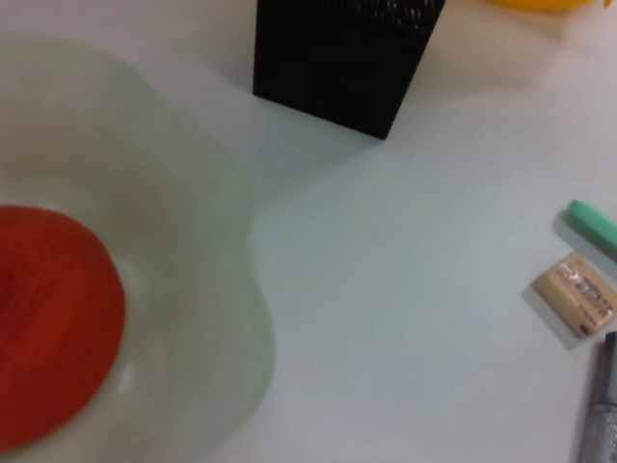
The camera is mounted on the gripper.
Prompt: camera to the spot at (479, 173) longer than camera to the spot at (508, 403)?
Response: yes

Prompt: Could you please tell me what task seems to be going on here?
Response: Possibly sorting or picking up tabletop items.

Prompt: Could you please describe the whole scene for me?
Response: A pale, wavy-edged bowl holding a round red object sits on the left of a white surface, with a black container at the top. On the right are a small tan block with dark markings, part of a green item and part of a grey, pen-like object. Something yellow is just visible at the top right edge.

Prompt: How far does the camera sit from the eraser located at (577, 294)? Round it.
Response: 26 cm

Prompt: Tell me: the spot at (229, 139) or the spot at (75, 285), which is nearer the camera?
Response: the spot at (75, 285)

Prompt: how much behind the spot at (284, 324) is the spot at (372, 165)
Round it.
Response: 4 cm

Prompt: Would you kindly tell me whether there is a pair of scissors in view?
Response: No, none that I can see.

